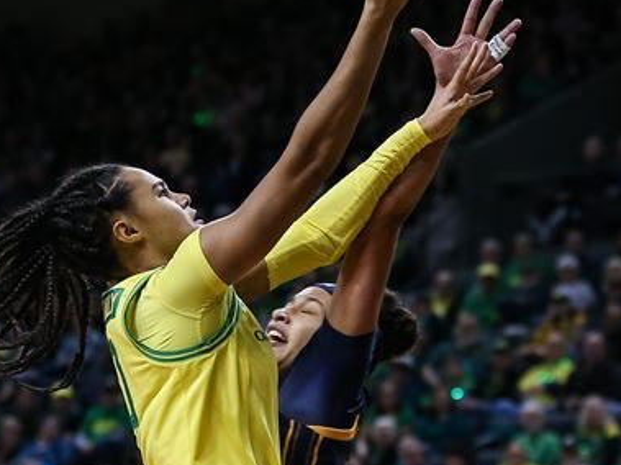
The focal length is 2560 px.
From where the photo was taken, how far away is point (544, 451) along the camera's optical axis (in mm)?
15324

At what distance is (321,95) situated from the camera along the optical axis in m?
4.92

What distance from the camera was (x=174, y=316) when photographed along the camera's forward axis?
486cm

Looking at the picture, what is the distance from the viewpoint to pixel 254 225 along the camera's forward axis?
186 inches

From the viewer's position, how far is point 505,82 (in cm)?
2272

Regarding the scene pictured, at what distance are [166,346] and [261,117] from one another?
62.5ft

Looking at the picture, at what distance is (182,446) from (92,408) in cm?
1443

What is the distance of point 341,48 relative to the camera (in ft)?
79.6

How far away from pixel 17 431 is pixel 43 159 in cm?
661

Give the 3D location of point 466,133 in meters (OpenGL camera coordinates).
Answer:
(1.34, 0.85, -21.99)

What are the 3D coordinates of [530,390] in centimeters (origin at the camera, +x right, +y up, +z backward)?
(142, -102, -1646)

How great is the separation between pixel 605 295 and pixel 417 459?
2728 mm

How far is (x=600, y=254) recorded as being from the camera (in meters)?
18.9

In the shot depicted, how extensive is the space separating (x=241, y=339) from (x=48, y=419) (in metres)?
14.5

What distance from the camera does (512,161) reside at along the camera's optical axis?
70.9 ft

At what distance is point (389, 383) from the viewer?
16870 millimetres

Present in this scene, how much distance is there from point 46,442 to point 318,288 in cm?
1345

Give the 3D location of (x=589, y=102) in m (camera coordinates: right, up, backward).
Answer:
(2.37, 1.11, -21.79)
